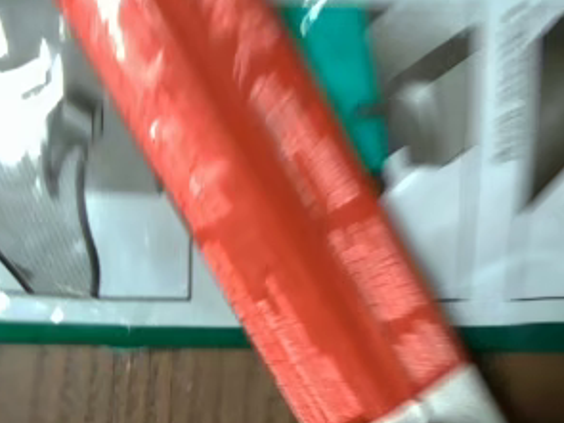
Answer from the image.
> For this image, determine the depth of the spot at [73, 221].
108 millimetres
> please estimate depth for the spot at [113, 370]
117 millimetres
> Estimate the distance from the camera to the spot at [247, 414].
115 millimetres
> Give me the range from the camera to the spot at [243, 100].
101 millimetres
> Camera-to-spot at [368, 85] range?
104 millimetres
> Please estimate how far the spot at [113, 370] lies from the spot at [247, 414].
25 millimetres
